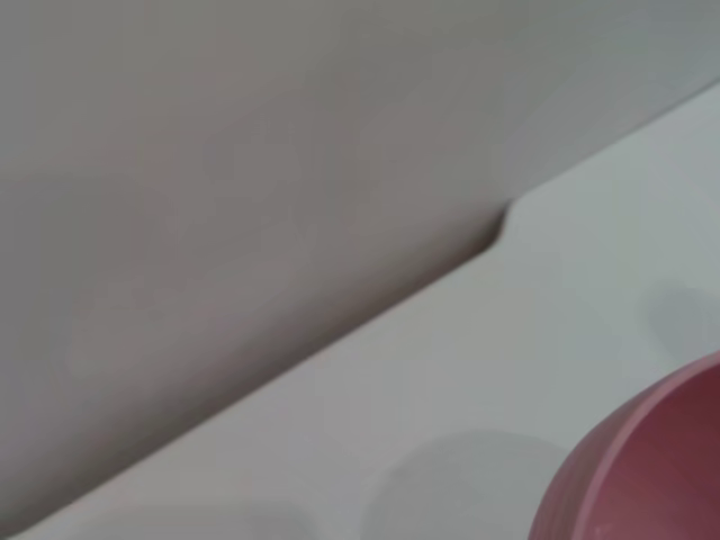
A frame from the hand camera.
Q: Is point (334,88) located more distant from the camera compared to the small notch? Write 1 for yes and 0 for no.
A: 0
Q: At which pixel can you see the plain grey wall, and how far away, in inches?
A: (226,147), 10.5 inches
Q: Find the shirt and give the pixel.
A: Not found.
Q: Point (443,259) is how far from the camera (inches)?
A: 17.8
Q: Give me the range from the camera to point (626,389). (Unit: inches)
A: 14.2
